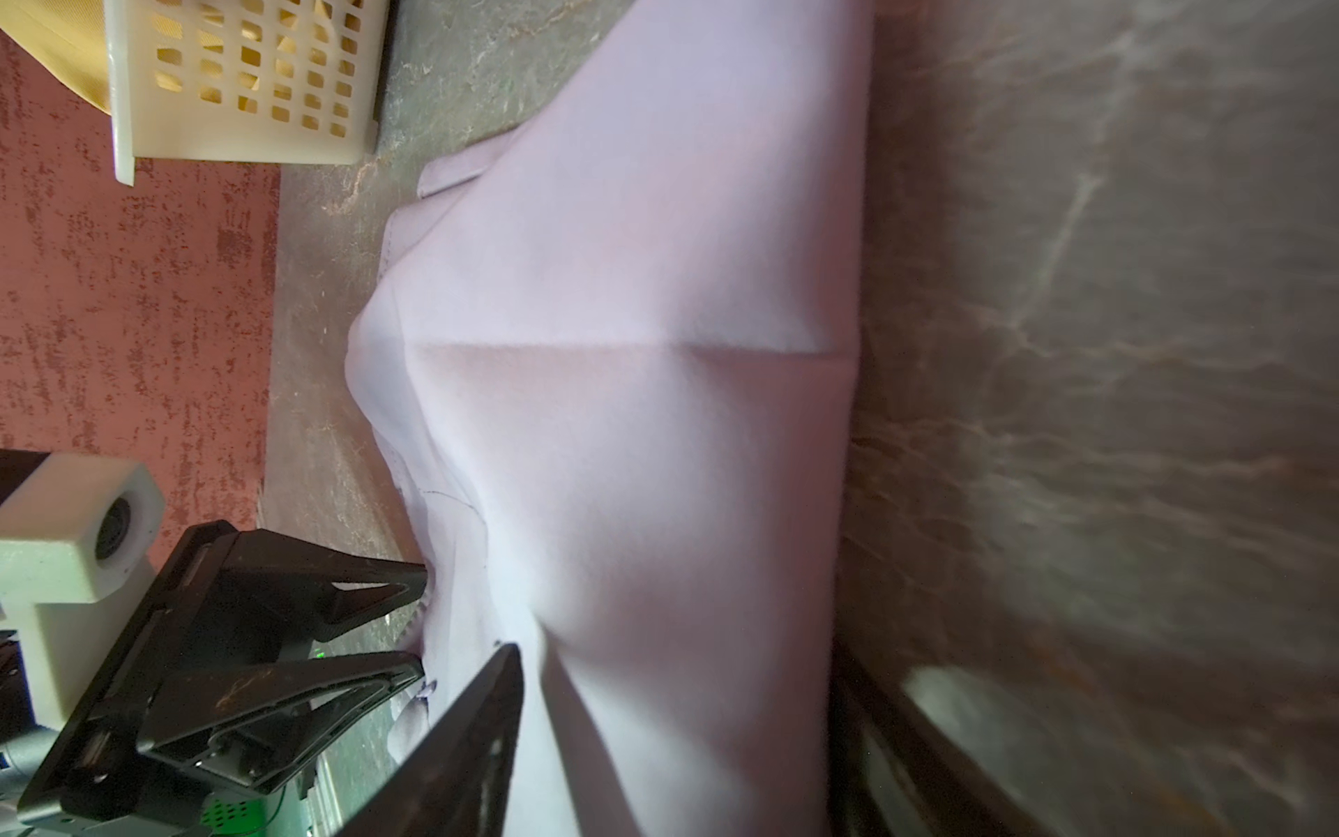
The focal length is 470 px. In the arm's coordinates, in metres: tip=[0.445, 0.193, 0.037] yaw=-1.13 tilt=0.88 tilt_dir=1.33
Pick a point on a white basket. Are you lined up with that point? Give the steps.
White basket: pixel (239, 79)
Going straight down, the gripper lands at: (664, 677)
Offset right in the picture ≈ -0.237 m
Offset up in the picture ≈ 0.206 m
Picture right, in the arm's axes = (cos(yaw), sin(yaw)) = (cos(-1.13), sin(-1.13)) = (0.427, -0.904)
Picture up, in the arm's axes = (-sin(yaw), cos(yaw)) = (0.904, 0.427)
Move = offset right × picture right + offset up × picture up = -0.237 × (0.427, -0.904) + 0.206 × (0.904, 0.427) = (0.085, 0.302) m
Goal = tip + move = (0.445, 0.193) + (0.085, 0.302) = (0.530, 0.495) m
Distance to move = √(0.085² + 0.302²) = 0.314 m
Lined up (within 0.02 m)? 0.314 ≥ 0.02, so no
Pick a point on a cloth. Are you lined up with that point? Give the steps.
Cloth: pixel (607, 341)
Going straight down, the gripper lands at: (664, 677)
Offset right in the picture ≈ 0.002 m
Offset up in the picture ≈ 0.061 m
Picture right, in the arm's axes = (cos(yaw), sin(yaw)) = (cos(-1.13), sin(-1.13)) = (0.427, -0.904)
Picture up, in the arm's axes = (-sin(yaw), cos(yaw)) = (0.904, 0.427)
Move = offset right × picture right + offset up × picture up = 0.002 × (0.427, -0.904) + 0.061 × (0.904, 0.427) = (0.056, 0.024) m
Goal = tip + move = (0.445, 0.193) + (0.056, 0.024) = (0.501, 0.217) m
Distance to move = √(0.056² + 0.024²) = 0.061 m
Lined up (within 0.02 m)? 0.061 ≥ 0.02, so no
